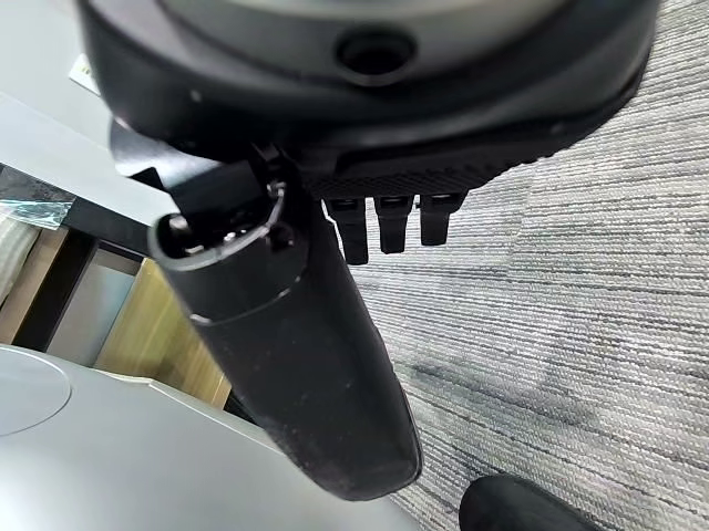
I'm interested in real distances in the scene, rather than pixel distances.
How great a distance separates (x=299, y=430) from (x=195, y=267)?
0.04 meters

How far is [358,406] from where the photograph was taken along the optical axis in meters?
0.07

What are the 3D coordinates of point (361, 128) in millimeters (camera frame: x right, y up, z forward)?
(1, 20, 48)

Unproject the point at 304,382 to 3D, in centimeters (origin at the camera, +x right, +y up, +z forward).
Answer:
(-1.0, -2.2, 6.8)

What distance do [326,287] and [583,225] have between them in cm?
21.8

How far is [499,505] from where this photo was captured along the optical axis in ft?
0.57

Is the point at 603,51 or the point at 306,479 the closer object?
the point at 603,51

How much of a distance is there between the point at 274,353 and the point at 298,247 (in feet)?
0.07

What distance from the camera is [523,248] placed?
239 mm

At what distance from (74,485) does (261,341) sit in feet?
0.32

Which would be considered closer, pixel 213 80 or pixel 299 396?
pixel 213 80

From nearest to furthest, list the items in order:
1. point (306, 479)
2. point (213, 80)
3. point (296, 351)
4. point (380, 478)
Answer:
point (213, 80)
point (296, 351)
point (380, 478)
point (306, 479)

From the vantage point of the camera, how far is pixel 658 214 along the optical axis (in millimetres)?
189

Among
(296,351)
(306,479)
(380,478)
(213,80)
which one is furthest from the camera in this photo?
(306,479)

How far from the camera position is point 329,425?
0.07 m

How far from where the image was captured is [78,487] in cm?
10.3

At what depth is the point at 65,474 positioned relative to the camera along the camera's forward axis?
4.17 inches

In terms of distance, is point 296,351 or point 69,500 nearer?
point 296,351

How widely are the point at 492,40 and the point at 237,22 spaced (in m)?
0.03

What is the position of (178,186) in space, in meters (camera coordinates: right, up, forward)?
(-0.028, 0.014, 0.055)

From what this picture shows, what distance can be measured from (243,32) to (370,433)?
7.9 cm

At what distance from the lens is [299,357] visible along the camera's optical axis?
0.212ft

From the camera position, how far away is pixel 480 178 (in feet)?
0.21
